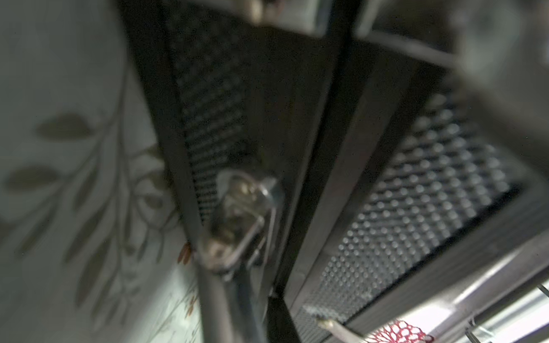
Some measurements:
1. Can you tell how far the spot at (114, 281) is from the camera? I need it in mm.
Approximately 66 mm
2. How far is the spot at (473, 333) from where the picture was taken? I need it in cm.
Approximately 50.0 cm
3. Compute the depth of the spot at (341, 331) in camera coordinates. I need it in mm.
Approximately 100 mm
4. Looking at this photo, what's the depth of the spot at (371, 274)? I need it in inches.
Approximately 3.1 in
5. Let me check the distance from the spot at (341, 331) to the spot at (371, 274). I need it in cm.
Approximately 3.3 cm
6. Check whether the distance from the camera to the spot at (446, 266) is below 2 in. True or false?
False
